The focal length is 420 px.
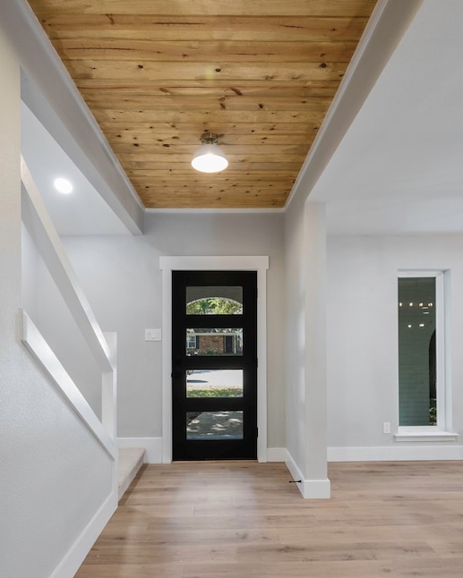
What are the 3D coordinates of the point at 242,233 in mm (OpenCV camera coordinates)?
(103, -540, 4137)

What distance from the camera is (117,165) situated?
9.72 ft

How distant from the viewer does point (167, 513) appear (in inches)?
109

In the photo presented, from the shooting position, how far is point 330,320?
4.09 meters

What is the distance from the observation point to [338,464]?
389 centimetres

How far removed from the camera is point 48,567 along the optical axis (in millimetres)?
1745

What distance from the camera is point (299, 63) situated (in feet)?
6.27

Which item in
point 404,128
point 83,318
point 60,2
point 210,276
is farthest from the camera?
point 210,276

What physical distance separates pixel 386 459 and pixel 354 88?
135 inches

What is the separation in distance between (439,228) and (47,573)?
3.97 m

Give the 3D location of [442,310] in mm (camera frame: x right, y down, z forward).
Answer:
(2147, 229, 4304)

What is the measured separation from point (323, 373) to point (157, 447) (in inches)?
72.7

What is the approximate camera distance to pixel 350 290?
4.14m

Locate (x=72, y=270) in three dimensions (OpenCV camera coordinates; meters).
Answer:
(-0.84, -0.09, 2.22)

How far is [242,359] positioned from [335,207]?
5.54 feet

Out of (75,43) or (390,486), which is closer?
(75,43)

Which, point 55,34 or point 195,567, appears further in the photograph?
point 195,567

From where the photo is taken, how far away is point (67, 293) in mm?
2265

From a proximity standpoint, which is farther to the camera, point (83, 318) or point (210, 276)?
point (210, 276)

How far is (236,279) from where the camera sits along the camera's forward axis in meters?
4.15

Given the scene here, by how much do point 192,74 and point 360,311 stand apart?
2855mm

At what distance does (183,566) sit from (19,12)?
257 centimetres

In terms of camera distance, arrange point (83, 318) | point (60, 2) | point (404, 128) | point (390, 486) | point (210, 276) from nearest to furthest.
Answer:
point (60, 2), point (404, 128), point (83, 318), point (390, 486), point (210, 276)
